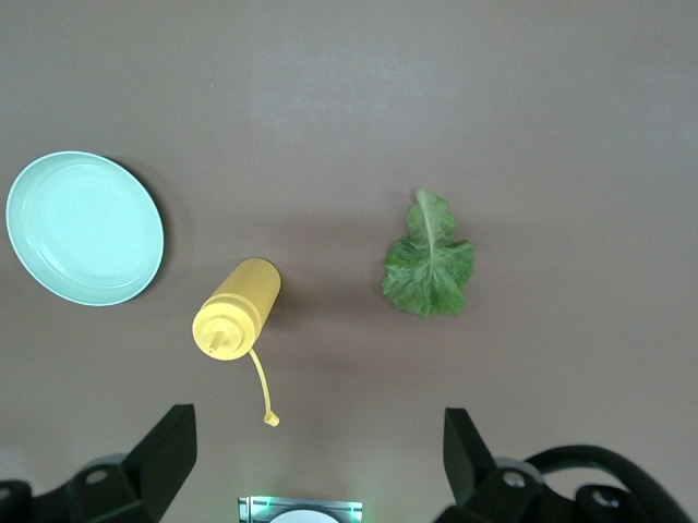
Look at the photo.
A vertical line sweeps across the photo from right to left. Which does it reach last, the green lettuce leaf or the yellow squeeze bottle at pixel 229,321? The yellow squeeze bottle.
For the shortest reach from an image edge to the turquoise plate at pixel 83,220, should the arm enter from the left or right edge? Left.
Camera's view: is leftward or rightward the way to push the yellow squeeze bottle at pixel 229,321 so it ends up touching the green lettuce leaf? Rightward.
